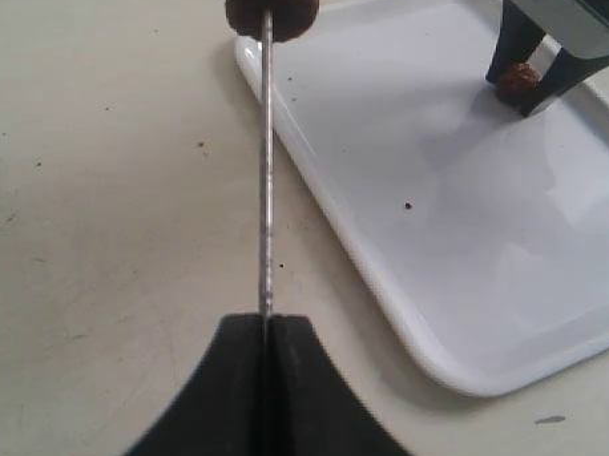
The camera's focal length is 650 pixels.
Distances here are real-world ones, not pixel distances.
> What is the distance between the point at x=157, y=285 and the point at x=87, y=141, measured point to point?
10.0 centimetres
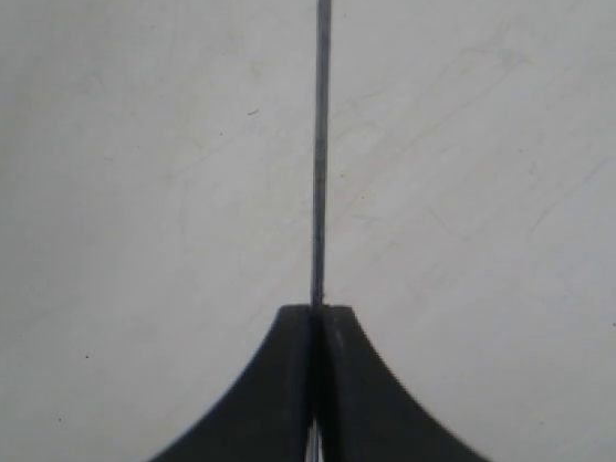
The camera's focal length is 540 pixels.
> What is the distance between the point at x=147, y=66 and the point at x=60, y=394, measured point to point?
17.3 centimetres
